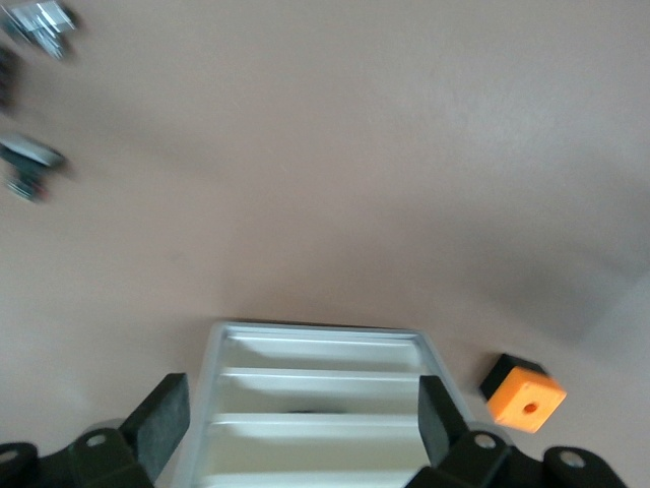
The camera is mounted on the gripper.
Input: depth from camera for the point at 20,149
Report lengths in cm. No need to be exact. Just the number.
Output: 40
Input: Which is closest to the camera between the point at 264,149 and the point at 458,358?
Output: point at 264,149
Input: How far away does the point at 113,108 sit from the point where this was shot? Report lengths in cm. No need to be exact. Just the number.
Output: 41
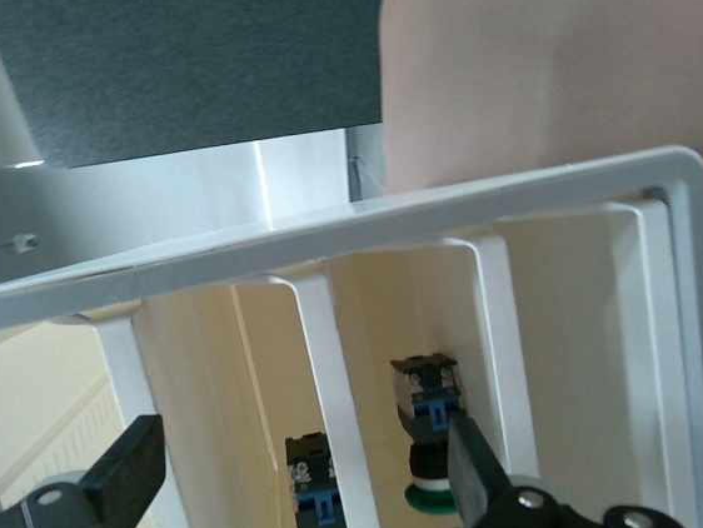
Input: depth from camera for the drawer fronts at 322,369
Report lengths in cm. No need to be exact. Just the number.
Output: 17
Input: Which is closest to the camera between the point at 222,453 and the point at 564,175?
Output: point at 564,175
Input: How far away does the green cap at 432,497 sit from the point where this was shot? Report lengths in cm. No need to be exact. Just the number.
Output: 26
